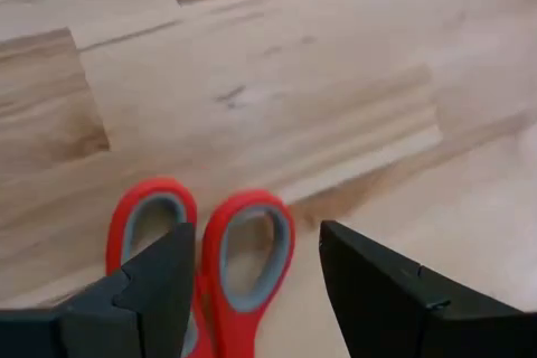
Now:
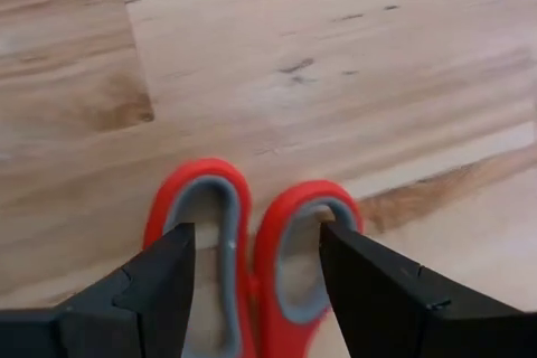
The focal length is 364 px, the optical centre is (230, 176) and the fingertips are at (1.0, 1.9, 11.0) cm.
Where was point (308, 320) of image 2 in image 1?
[253, 309]
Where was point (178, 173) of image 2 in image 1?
[132, 193]
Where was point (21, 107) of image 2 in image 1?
out of view
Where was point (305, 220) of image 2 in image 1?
[244, 224]
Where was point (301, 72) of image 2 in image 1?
[235, 98]
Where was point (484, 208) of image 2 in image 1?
[401, 202]
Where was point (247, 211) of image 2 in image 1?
[194, 220]
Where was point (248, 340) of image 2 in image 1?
[203, 329]
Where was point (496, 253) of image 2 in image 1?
[415, 239]
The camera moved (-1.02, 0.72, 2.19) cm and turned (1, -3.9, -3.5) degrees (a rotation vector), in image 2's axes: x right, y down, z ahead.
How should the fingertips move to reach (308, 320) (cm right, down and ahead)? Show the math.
Match in image 1: (253, 309)
Lens distortion: small
With the camera's turn undone = (253, 309) rotated by (-1, 3.9, 3.5) degrees = (270, 319)
Parallax in x = 270 - 308 = -38 px
Pixels from centre = 270 - 230 = 40 px
Depth = (focal length × move right - pixels from centre × move ahead) / parallax = (364 × (-1.02) - 40 × 2.19) / (-38) = (-371.28 - 87.6) / (-38) = -458.88 / (-38) = 12.1 cm
Right of the camera = (x - centre x) × depth / focal length = (308 - 230) × 12.1 / 364 = 2.6 cm
Down from the camera = (y - centre y) × depth / focal length = (320 - 176) × 12.1 / 364 = 4.8 cm
Offset = (right, down, depth) - fingertips = (2.6, 4.8, 12.1) - (1.0, 1.9, 11.0) = (1.6, 2.9, 1.1) cm
If I closed now, would that point be between the fingertips? no
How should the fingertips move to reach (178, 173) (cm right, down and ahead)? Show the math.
Match in image 1: (132, 193)
Lens distortion: small
With the camera's turn undone = (132, 193) rotated by (-1, 3.9, 3.5) degrees = (157, 194)
Parallax in x = 157 - 178 = -21 px
Pixels from centre = 157 - 230 = -73 px
Depth = (focal length × move right - pixels from centre × move ahead) / parallax = (364 × (-1.02) - (-73) × 2.19) / (-21) = (-371.28 - (-159.87)) / (-21) = -211.41 / (-21) = 10.1 cm
Right of the camera = (x - centre x) × depth / focal length = (178 - 230) × 10.1 / 364 = -1.4 cm
Down from the camera = (y - centre y) × depth / focal length = (173 - 176) × 10.1 / 364 = -0.1 cm
Offset = (right, down, depth) - fingertips = (-1.4, -0.1, 10.1) - (1.0, 1.9, 11.0) = (-2.4, -2.0, -0.9) cm
If I closed now, would that point be between the fingertips? no
